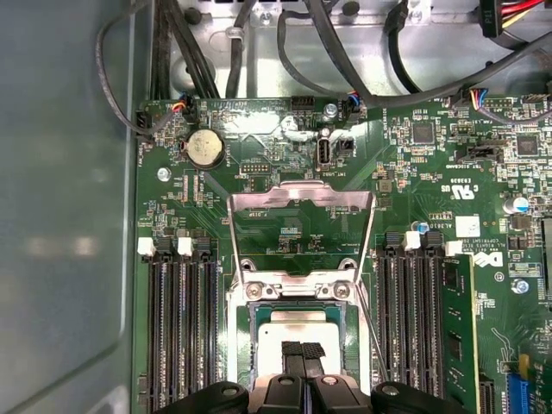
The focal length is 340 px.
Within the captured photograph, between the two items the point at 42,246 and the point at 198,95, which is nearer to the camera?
the point at 42,246

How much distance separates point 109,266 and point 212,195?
64mm

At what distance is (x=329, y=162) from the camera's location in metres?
0.178

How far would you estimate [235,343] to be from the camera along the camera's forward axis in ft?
0.601

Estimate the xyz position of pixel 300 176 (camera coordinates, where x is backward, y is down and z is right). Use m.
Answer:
(-0.191, -0.020, 0.014)

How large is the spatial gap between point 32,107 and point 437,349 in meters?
0.211

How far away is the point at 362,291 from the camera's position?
18.4 cm

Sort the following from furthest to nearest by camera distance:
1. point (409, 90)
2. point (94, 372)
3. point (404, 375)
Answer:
point (409, 90) → point (404, 375) → point (94, 372)

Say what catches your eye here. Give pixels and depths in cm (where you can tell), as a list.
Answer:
- grey metal case wall [59,216]: 13.2 cm
- cpu cover [302,197]

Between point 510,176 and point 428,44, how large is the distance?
0.095 meters

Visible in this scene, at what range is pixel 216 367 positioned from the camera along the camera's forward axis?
18.2 centimetres

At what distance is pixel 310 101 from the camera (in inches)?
7.47

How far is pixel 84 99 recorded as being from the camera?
0.148 meters

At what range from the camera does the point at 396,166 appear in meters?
0.191

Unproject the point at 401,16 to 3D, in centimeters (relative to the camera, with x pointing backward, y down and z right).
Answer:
(-20.1, -11.6, 7.5)

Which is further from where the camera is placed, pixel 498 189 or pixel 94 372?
pixel 498 189

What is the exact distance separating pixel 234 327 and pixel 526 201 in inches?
6.67

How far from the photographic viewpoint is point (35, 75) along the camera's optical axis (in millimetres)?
119
